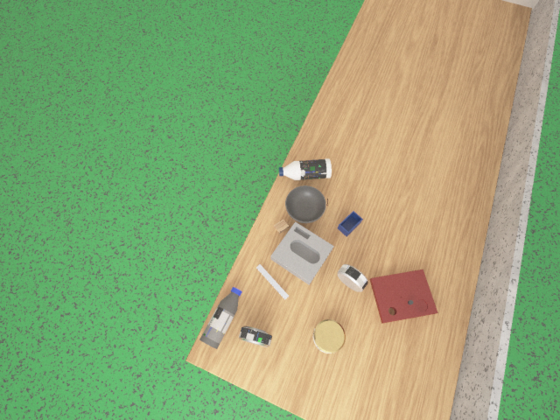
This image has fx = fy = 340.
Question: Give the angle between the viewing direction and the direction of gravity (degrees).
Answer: 24

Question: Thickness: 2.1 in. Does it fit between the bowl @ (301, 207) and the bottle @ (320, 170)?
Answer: No.

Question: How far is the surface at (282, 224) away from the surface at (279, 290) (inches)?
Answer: 8.0

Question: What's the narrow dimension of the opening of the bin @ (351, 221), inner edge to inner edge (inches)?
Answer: 1.3

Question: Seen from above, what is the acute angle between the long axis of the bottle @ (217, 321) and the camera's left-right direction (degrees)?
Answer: 64

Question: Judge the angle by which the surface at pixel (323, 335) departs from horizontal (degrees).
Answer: 0

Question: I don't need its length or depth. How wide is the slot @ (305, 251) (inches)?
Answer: 1.7

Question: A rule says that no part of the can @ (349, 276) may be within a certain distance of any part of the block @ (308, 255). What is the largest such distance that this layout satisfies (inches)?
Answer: 1.9

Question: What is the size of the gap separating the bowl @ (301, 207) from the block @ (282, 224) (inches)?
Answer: 0.9

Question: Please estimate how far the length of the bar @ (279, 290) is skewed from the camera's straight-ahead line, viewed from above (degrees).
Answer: 42

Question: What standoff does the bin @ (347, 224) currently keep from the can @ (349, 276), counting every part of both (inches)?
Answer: 4.0

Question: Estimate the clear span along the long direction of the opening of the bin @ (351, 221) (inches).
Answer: 2.4

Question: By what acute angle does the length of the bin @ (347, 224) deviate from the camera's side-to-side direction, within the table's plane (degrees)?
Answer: 44

